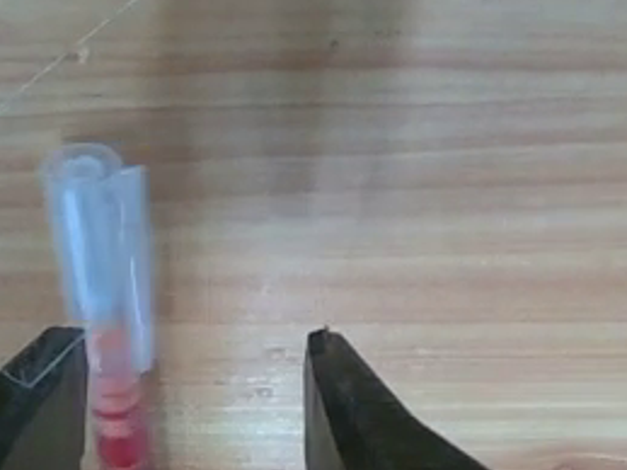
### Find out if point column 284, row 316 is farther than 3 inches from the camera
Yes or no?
Yes.

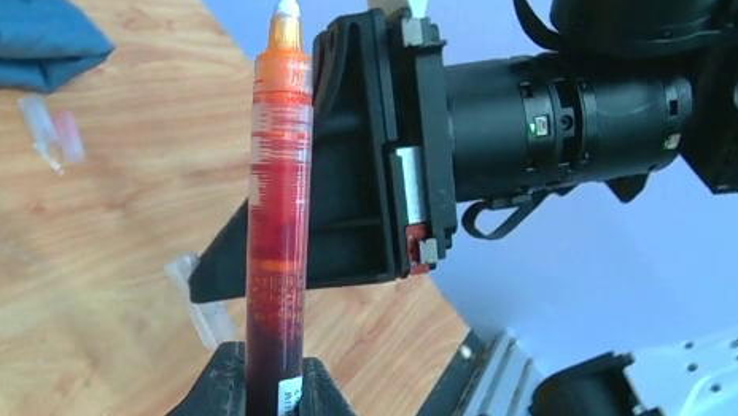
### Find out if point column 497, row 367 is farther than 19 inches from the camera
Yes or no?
Yes.

